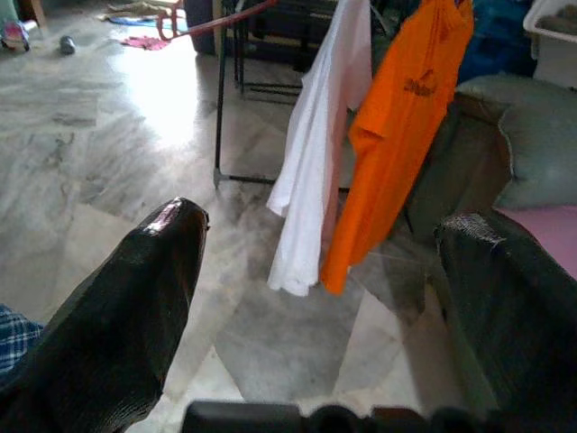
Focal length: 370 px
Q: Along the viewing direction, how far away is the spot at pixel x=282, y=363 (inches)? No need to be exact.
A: About 31 inches
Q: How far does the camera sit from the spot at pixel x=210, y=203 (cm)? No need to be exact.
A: About 107 centimetres
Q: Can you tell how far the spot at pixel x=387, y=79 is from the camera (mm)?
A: About 534 millimetres
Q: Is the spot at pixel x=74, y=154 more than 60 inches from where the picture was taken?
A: No
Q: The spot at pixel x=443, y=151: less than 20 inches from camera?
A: No
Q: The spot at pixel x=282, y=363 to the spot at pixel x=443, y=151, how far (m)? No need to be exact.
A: About 0.64 metres
